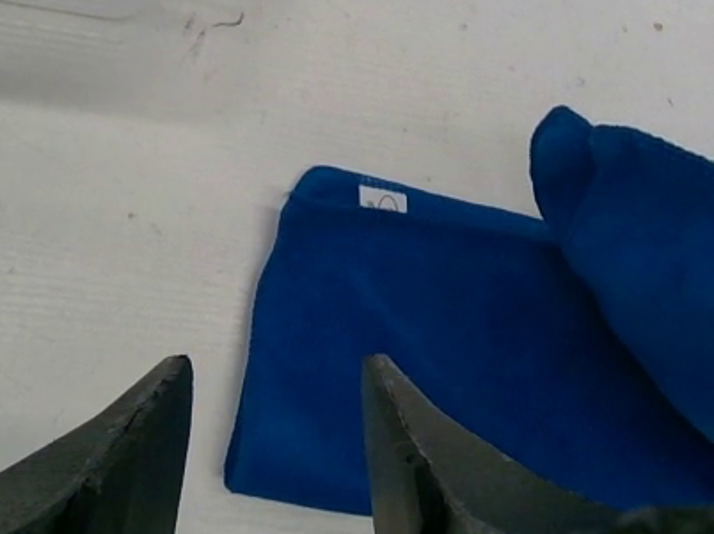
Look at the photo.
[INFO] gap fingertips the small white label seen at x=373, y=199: 19.9 centimeters.
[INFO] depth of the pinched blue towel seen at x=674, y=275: 23.6 centimeters.
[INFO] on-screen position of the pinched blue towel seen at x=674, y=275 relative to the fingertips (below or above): Above.
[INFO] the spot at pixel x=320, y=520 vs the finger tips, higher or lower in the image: Lower.
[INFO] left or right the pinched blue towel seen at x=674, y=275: Right.
